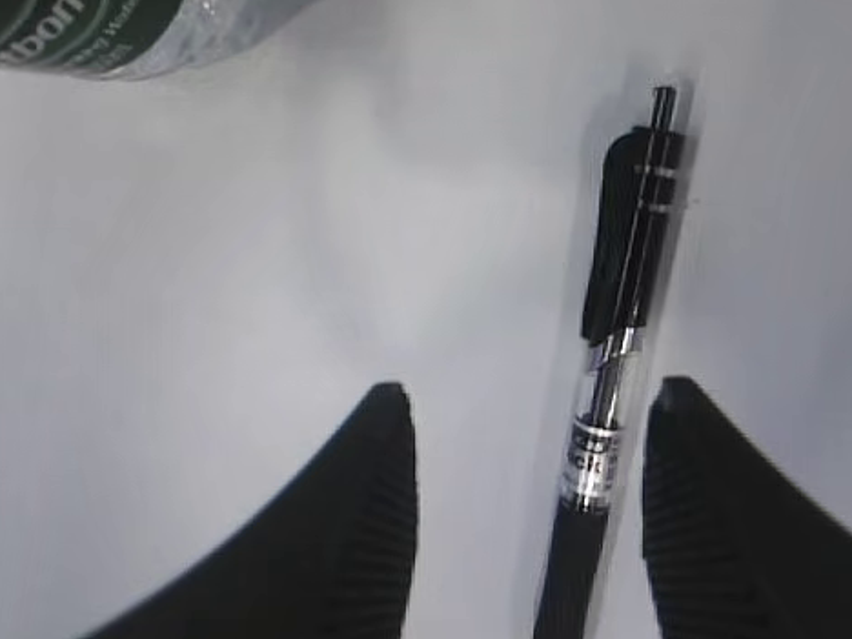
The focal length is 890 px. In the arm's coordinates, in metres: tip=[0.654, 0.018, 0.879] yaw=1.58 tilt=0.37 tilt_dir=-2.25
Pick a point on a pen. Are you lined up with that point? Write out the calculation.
Pen: at (641, 170)
Spot straight below the gripper: (617, 272)
Offset right in the picture ≈ 0.005 m
Offset up in the picture ≈ 0.022 m
Picture right, in the arm's axes = (cos(yaw), sin(yaw)) = (cos(1.58), sin(1.58)) = (-0.009, 1.000)
Picture up, in the arm's axes = (-sin(yaw), cos(yaw)) = (-1.000, -0.009)
Move = offset right * picture right + offset up * picture up = 0.005 * (-0.009, 1.000) + 0.022 * (-1.000, -0.009) = (-0.022, 0.005) m
Goal = tip + move = (0.654, 0.018) + (-0.022, 0.005) = (0.632, 0.023) m
Distance to move = sqrt((-0.022)^2 + 0.005^2) = 0.023 m
Lined up (within 0.02 m)? 0.023 >= 0.02, so no
